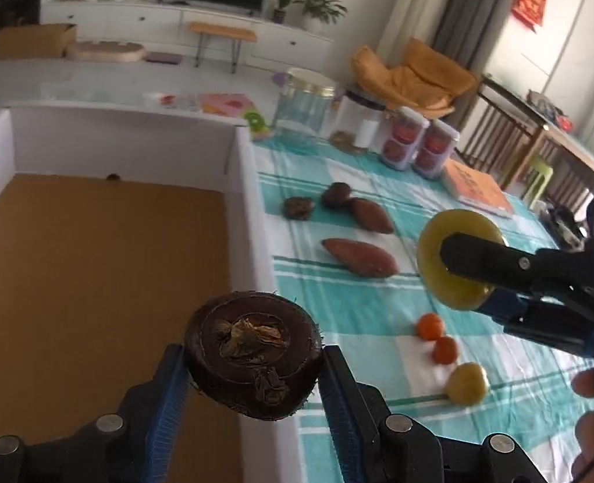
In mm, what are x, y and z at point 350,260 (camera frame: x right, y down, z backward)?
(64, 23, -425)

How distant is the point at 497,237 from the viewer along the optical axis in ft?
0.52

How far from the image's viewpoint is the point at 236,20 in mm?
2342

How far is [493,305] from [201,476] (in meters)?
0.23

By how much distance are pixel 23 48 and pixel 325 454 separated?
297.6 centimetres

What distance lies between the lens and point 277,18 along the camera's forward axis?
8.158 ft

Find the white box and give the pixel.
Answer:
(127, 124)

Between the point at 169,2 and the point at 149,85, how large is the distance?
0.99 meters

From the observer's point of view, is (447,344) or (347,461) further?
(447,344)

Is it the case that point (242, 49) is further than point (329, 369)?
Yes

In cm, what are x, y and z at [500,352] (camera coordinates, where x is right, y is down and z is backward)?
(28.7, 14.7, -42.5)

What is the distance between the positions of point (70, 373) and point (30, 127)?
0.30 metres

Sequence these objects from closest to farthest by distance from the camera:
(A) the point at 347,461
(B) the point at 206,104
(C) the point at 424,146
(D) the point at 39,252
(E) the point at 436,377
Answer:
(A) the point at 347,461
(D) the point at 39,252
(E) the point at 436,377
(B) the point at 206,104
(C) the point at 424,146

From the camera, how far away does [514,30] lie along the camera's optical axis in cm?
200.3

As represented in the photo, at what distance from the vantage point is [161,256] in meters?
0.34

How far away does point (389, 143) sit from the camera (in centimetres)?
69.2

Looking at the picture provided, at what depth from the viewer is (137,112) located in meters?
0.36

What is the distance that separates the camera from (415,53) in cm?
232.4
